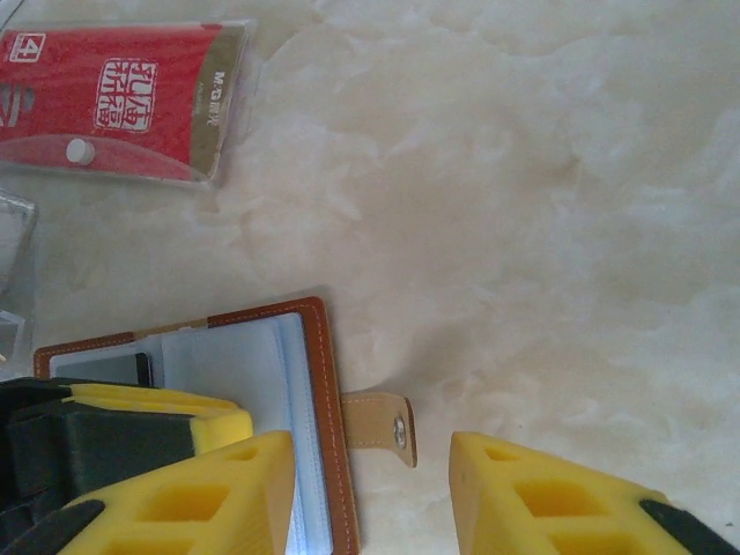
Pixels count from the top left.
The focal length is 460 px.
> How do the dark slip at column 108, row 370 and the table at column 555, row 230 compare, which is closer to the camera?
the table
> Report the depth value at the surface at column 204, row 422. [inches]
6 in
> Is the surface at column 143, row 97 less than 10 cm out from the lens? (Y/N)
N
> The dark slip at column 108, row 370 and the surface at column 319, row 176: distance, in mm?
134 mm
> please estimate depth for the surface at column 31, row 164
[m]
0.24 m
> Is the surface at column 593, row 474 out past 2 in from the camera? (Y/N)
Y
